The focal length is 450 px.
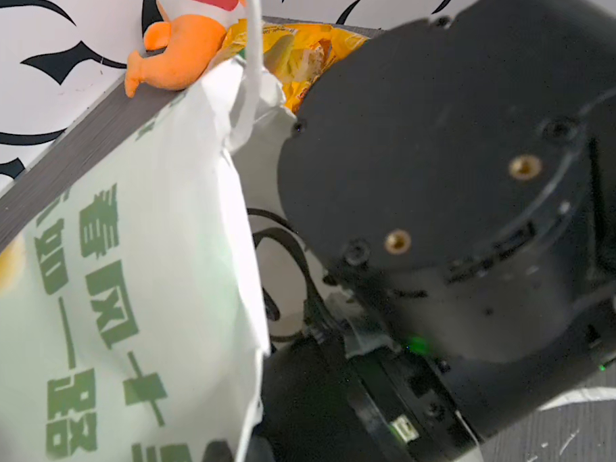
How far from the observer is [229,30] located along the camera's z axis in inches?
21.93

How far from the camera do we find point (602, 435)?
319 millimetres

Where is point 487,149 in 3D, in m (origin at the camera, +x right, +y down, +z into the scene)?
(0.031, -0.014, 0.086)

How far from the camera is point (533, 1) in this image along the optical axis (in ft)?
0.303

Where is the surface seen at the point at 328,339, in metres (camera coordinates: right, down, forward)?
(0.005, 0.032, 0.148)

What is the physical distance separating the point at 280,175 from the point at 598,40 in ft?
0.195

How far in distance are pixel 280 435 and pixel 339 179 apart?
8.7 cm

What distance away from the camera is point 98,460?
100 mm

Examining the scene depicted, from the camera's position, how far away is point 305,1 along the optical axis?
71.5 cm

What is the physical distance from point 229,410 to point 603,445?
0.307 meters

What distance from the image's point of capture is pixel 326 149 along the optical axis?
95 millimetres

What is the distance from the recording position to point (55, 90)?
1.747 feet

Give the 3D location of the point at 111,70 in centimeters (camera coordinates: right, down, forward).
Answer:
(-28.8, -22.0, 61.5)

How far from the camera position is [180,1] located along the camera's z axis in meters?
0.551

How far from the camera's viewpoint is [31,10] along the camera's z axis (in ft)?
1.571
